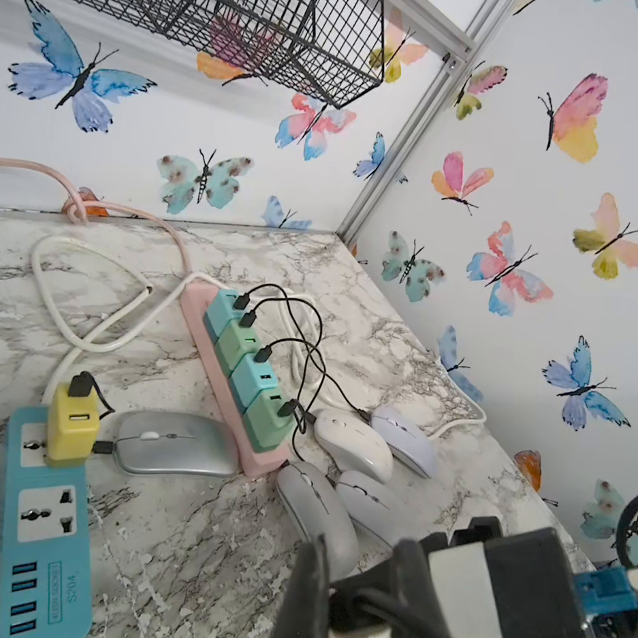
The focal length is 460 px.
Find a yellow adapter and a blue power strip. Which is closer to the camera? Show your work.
Yellow adapter: at (74, 410), depth ~ 32.3 cm
Blue power strip: at (42, 563), depth ~ 29.2 cm
Compare the depths: 29.2 < 32.3
Closer to the camera: blue power strip
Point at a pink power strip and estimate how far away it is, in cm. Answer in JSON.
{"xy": [260, 464], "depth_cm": 44.2}
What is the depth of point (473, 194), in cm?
83.8
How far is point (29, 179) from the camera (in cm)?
52.0
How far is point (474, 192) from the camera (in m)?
0.836
